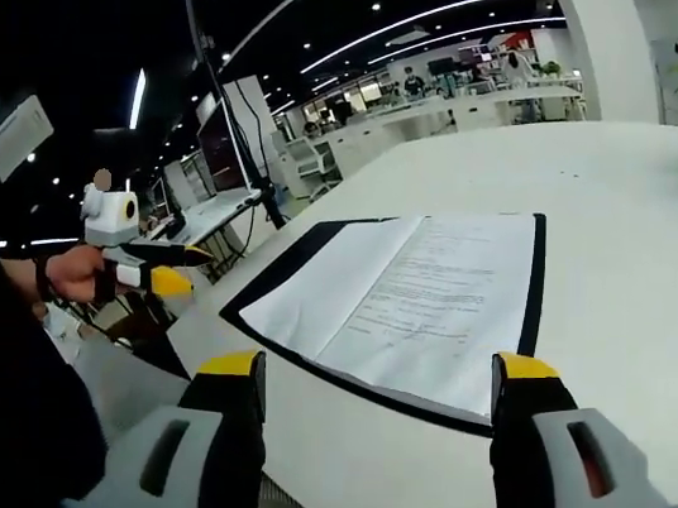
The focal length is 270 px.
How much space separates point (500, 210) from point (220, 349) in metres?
0.491

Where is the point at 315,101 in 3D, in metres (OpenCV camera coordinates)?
(-0.587, -3.237, 5.062)

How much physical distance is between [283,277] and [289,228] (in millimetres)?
258

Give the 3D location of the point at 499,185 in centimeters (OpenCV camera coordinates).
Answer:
(30.4, -13.2, 43.5)

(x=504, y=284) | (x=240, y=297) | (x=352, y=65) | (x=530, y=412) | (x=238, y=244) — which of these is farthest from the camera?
(x=352, y=65)

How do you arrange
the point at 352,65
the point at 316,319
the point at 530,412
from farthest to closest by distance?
the point at 352,65
the point at 316,319
the point at 530,412

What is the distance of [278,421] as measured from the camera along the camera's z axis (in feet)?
0.739

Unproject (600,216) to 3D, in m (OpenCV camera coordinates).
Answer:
(0.361, -0.049, 0.237)

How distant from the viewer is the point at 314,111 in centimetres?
509.4

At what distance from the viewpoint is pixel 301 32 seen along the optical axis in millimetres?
3379

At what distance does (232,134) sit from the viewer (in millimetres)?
532

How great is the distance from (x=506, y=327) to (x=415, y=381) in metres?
0.092

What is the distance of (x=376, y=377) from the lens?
0.715 ft

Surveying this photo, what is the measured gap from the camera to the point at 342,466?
6.48 inches

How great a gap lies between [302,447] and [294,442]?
12 mm

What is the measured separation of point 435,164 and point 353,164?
230.3cm

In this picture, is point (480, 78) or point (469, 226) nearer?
point (469, 226)

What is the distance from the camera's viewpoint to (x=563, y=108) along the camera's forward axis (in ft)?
9.073

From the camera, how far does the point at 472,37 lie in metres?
4.326

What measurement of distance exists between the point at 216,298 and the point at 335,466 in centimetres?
44.6

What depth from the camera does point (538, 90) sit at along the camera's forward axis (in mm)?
1710

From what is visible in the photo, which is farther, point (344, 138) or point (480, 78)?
point (480, 78)

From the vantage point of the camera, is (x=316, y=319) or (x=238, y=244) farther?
(x=238, y=244)
